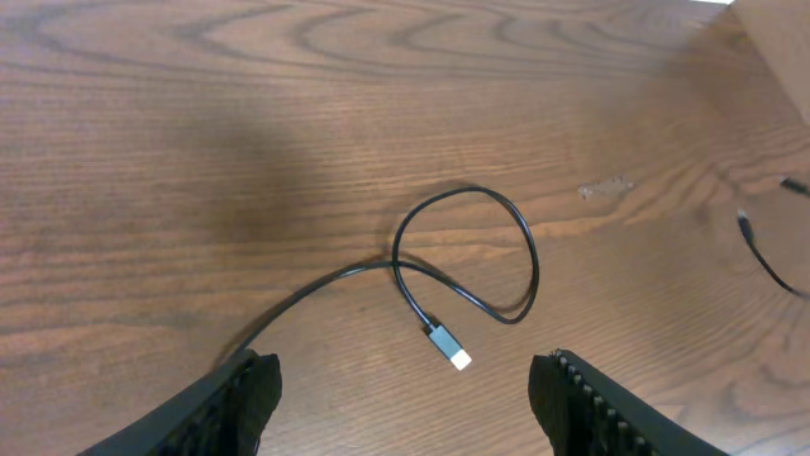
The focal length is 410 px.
Input: Compared with the jaws, is the plug @ 448,346 on the left or the right?
Output: Right
